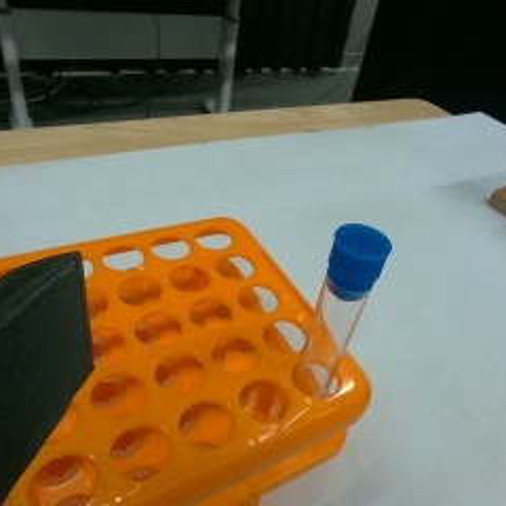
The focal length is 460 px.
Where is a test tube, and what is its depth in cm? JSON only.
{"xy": [361, 247], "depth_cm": 12.9}
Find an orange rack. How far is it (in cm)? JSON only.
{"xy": [190, 426], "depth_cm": 15.5}
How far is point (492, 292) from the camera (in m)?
0.311
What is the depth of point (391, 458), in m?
0.204
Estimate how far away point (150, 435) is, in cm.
14.8
